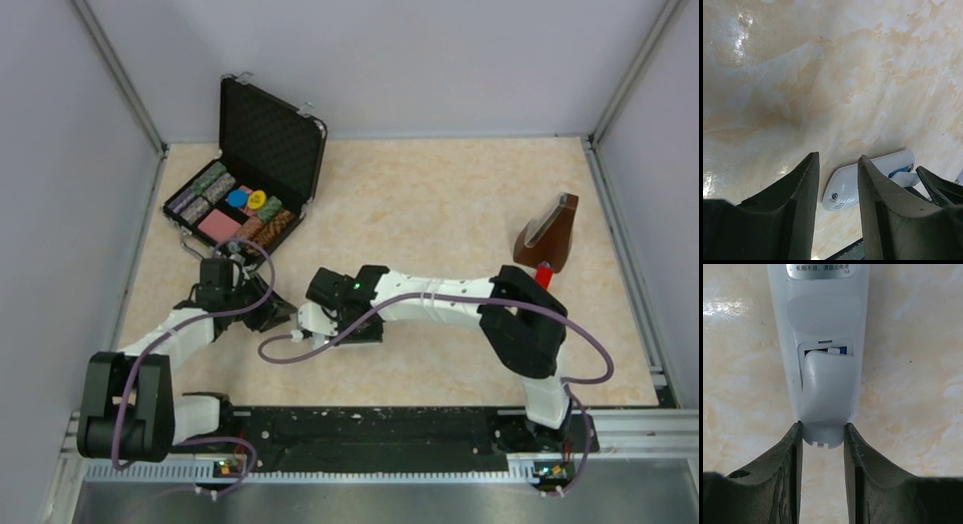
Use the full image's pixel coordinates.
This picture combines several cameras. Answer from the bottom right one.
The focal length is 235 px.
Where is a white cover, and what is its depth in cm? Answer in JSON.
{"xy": [827, 391], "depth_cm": 12.5}
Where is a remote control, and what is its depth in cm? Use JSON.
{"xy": [823, 313], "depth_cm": 10.2}
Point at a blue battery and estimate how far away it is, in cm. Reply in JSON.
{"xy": [839, 350], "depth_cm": 11.7}
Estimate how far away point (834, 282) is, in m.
0.095
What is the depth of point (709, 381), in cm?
14.2
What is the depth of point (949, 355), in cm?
15.7
